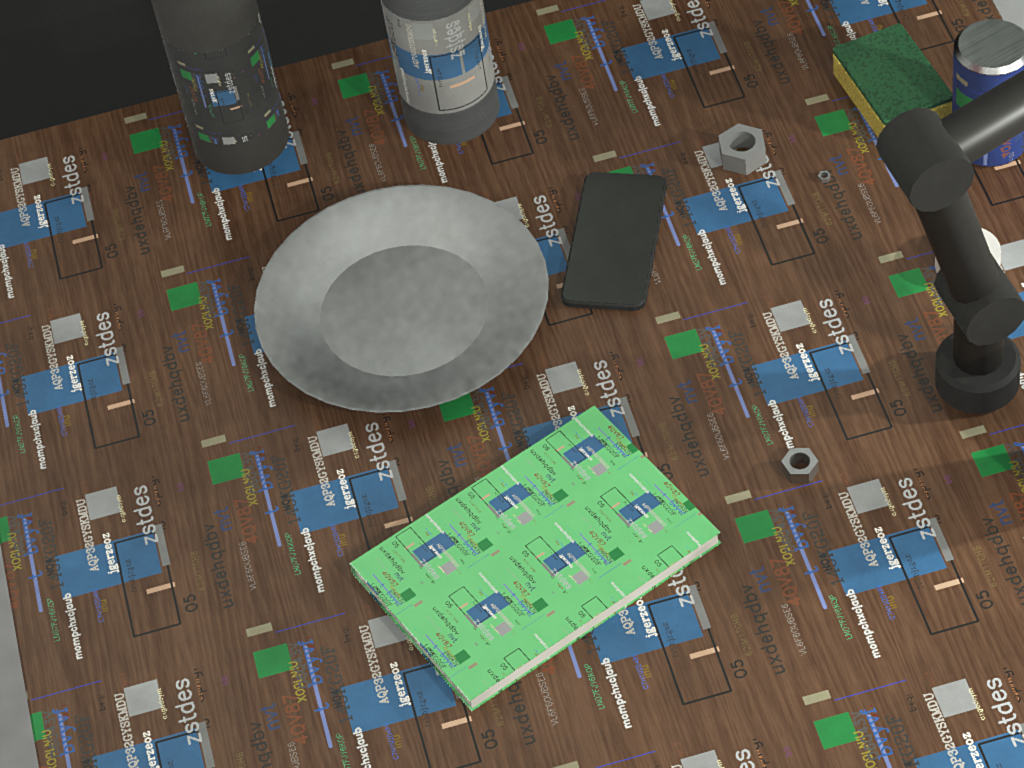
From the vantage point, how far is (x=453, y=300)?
7.842ft

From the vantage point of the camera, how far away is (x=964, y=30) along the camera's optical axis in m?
2.36

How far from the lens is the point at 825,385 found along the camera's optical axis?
2294mm

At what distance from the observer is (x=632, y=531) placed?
7.234 ft

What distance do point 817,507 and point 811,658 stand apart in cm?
14.3

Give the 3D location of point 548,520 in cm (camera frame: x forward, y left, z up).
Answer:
(222.1, -2.9, -10.9)

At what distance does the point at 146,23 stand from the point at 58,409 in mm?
670

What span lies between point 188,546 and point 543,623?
31.1 centimetres

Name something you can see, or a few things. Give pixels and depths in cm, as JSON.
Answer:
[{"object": "book", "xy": [534, 556], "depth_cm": 220.0}, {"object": "phone", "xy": [614, 241], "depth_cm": 240.6}]

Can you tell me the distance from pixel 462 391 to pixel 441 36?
32.5 cm

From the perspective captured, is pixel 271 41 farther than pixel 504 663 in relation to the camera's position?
Yes

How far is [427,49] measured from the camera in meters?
2.42

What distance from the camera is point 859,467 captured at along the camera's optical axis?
88.13 inches

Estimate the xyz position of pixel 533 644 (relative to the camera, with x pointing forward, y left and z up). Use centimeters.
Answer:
(214.9, -1.7, -20.2)

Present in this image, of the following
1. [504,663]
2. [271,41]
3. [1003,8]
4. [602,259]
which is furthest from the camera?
[1003,8]

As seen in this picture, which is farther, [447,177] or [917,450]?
[447,177]

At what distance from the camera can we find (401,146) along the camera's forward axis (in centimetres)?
251.7

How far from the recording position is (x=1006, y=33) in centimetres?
235.2
